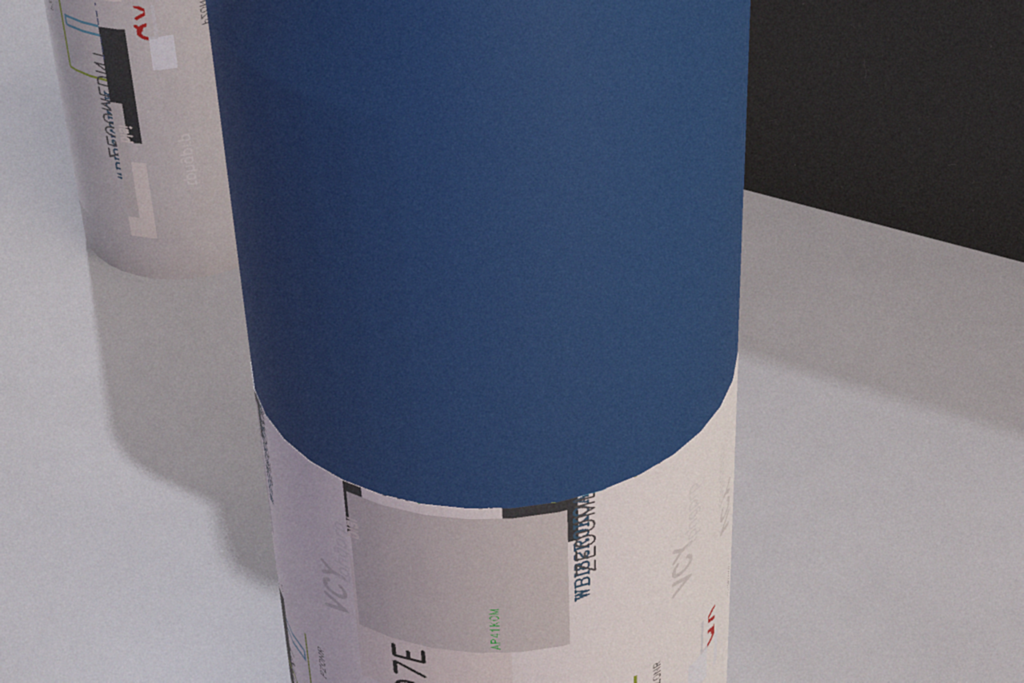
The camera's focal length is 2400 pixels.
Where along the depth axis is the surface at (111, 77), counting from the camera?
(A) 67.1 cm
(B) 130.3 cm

(A) 67.1 cm

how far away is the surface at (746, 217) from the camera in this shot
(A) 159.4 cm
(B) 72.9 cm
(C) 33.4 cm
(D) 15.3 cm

(B) 72.9 cm

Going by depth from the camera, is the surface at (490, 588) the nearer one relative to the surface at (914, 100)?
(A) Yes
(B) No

(A) Yes

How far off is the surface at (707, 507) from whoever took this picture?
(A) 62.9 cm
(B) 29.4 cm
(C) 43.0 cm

(C) 43.0 cm

